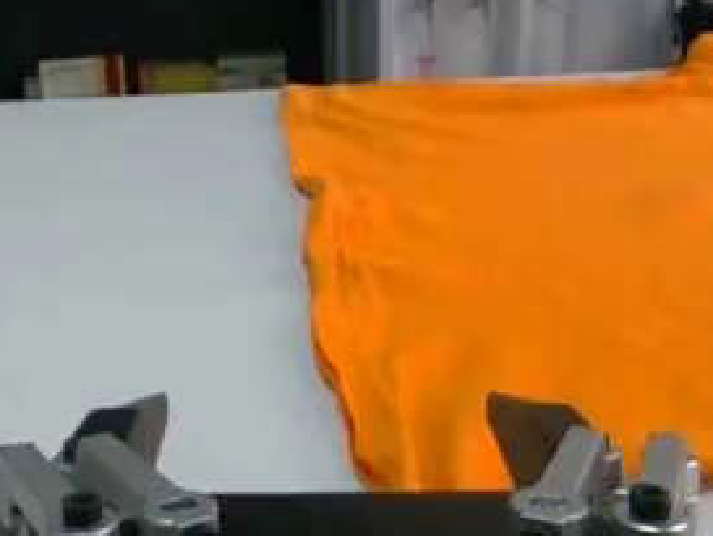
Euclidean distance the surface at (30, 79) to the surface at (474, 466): 67.9 inches.
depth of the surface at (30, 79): 69.2 inches.
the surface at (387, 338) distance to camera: 12.8 inches.
